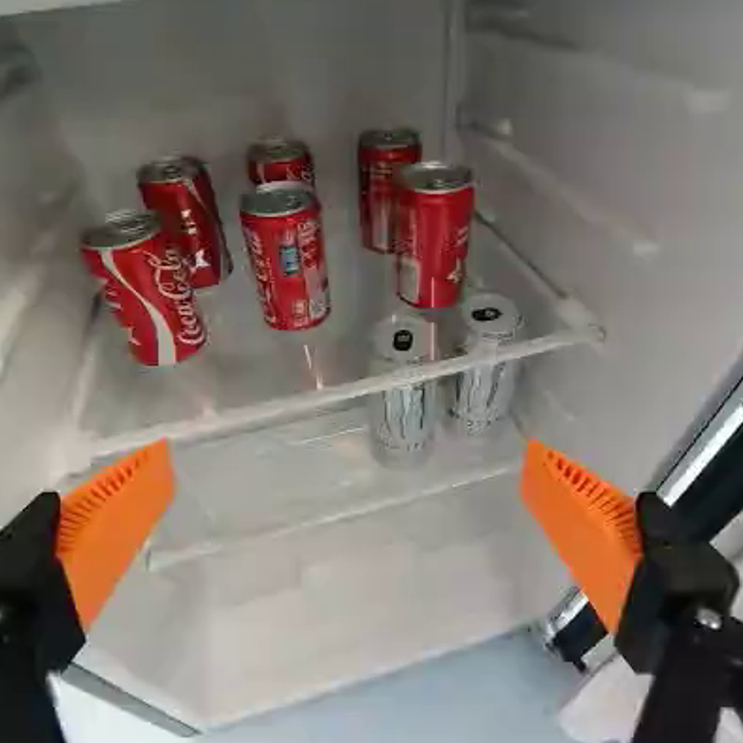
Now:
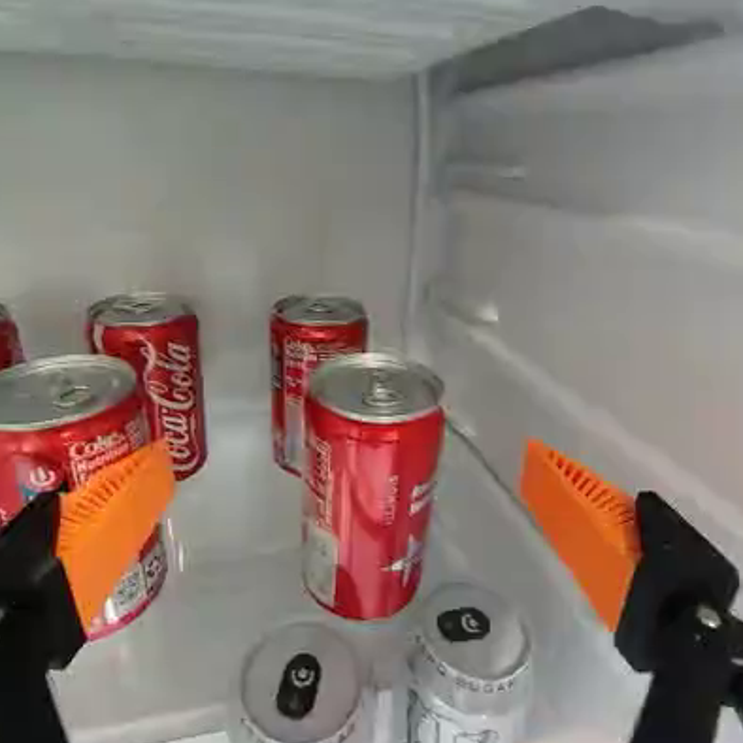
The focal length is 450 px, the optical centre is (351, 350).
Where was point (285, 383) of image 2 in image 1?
[370, 190]
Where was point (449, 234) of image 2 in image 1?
[475, 65]
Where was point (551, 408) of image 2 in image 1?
[541, 187]
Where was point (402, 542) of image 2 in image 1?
[453, 262]
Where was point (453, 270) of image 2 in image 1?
[479, 95]
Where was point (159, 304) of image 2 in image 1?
[285, 146]
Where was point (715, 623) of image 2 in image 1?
on the gripper
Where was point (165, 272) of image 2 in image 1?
[270, 123]
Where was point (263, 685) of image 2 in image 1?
[384, 342]
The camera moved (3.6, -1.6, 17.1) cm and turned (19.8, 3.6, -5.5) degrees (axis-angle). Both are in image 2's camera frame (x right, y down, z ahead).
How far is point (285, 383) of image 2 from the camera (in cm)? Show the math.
Same point in image 1: (370, 190)
Lens distortion: small
Corrected for the turn = (370, 190) rotated by (-19.8, -3.6, 5.5) degrees = (348, 353)
Disparity in x = 348 − 285 = 63 px
Pixels from centre = 348 − 351 = -3 px
Depth = (focal length × move right − pixels from centre × move ahead) / disparity = (450 × 3.6 − (-3) × 17.1) / 63 = (1620 − (-51.3)) / 63 = 1671.3 / 63 = 26.5 cm
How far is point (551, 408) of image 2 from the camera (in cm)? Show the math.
Same point in image 1: (541, 187)
Lens distortion: small
Corrected for the turn = (541, 187) rotated by (-19.8, -3.6, 5.5) degrees = (506, 367)
Disparity in x = 506 − 551 = -45 px
Pixels from centre = 506 − 351 = 155 px
Depth = (focal length × move right − pixels from centre × move ahead) / disparity = (450 × 3.6 − 155 × 17.1) / (-45) = (1620 − 2650.5) / (-45) = -1030.5 / (-45) = 22.9 cm
